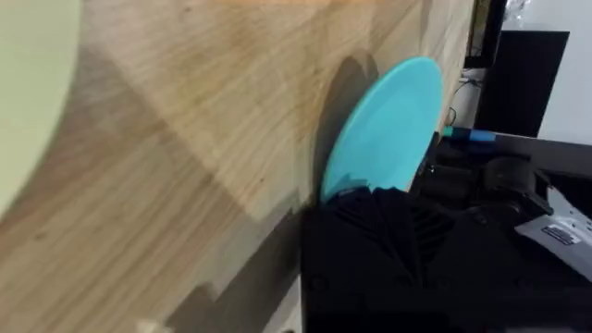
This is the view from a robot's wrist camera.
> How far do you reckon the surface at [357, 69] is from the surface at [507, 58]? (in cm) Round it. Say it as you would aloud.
Two hundred nineteen centimetres.
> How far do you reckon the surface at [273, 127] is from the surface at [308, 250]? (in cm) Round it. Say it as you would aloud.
Five centimetres.
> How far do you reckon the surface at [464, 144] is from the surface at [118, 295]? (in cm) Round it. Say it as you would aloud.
Two hundred thirty-six centimetres.
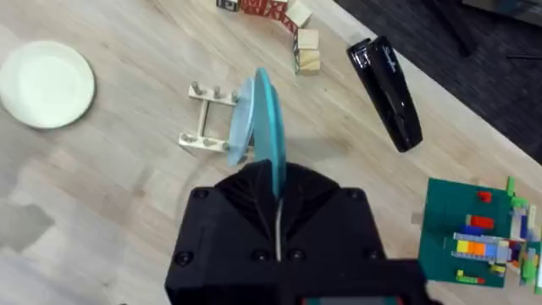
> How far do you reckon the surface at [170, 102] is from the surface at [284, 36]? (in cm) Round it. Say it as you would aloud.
Nineteen centimetres.
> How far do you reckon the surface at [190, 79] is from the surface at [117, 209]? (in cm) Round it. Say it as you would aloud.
Twenty-one centimetres.
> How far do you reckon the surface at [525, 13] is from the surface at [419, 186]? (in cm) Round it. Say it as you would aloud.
One hundred fifty-seven centimetres.
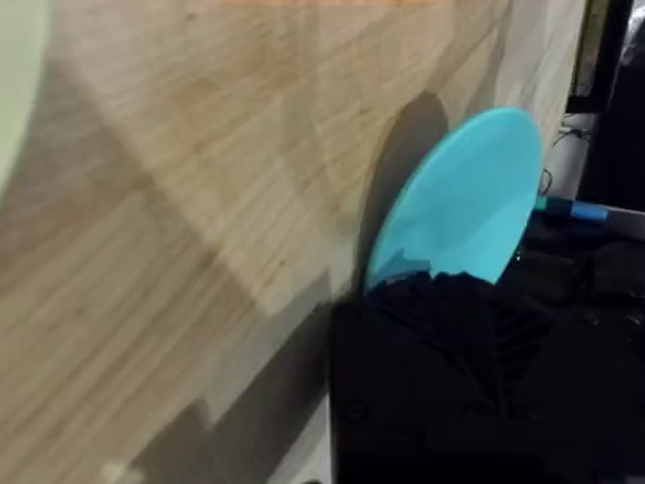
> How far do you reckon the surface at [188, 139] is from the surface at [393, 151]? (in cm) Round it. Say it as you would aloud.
Ten centimetres.
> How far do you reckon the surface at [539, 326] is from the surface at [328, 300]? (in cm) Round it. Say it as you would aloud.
Seven centimetres.
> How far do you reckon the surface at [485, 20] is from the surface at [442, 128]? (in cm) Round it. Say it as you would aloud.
Seven centimetres.
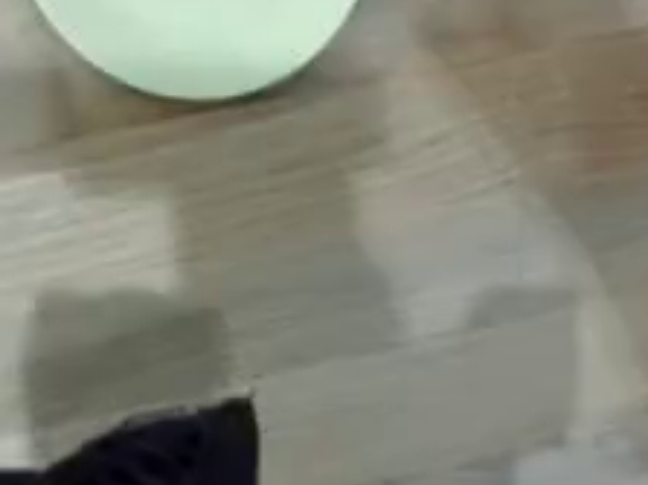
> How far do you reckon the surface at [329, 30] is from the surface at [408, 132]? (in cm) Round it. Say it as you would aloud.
Four centimetres.
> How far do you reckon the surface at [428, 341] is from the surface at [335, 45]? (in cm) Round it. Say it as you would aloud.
Eleven centimetres.
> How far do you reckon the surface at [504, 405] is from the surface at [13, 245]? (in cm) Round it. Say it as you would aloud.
Eighteen centimetres.
